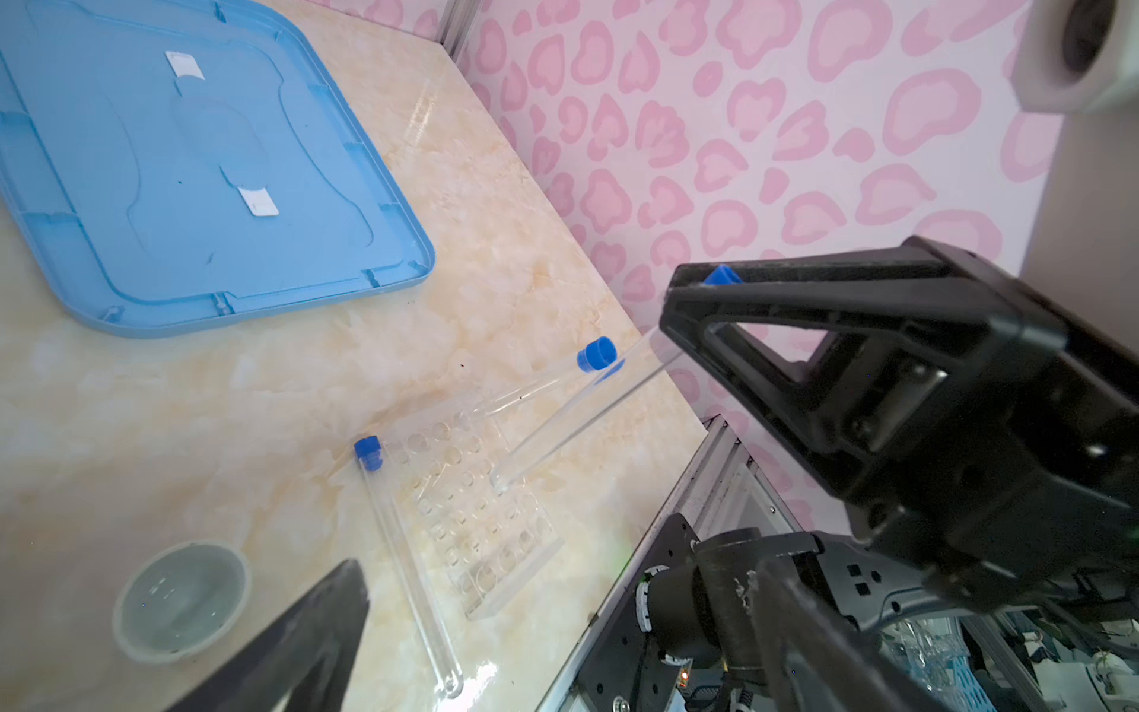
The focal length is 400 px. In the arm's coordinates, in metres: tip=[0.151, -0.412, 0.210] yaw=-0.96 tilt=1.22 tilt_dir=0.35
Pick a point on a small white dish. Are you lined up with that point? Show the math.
Small white dish: pixel (180, 604)
Where the gripper would land if lowered straight down: (336, 651)
Offset right in the picture ≈ -0.077 m
Offset up in the picture ≈ 0.014 m
Picture right, in the arm's axes = (cos(yaw), sin(yaw)) = (cos(-0.96), sin(-0.96)) = (0.574, -0.819)
Picture up, in the arm's axes = (-sin(yaw), cos(yaw)) = (0.819, 0.574)
Move = offset right * picture right + offset up * picture up = -0.077 * (0.574, -0.819) + 0.014 * (0.819, 0.574) = (-0.033, 0.071) m
Goal = tip + move = (0.151, -0.412) + (-0.033, 0.071) = (0.118, -0.341) m
Length of the move = sqrt((-0.033)^2 + 0.071^2) = 0.078 m
Lined up (within 0.02 m)? 0.078 >= 0.02, so no
